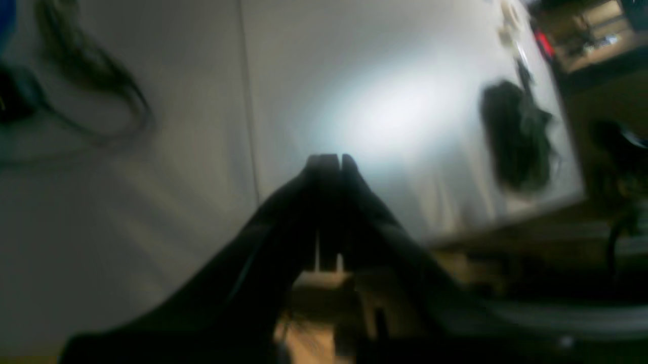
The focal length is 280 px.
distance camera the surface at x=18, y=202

around 12.3 cm

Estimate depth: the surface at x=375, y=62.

around 30.9 cm

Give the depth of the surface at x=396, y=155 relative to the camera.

around 29.5 cm

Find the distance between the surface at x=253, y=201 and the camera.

around 19.0 cm

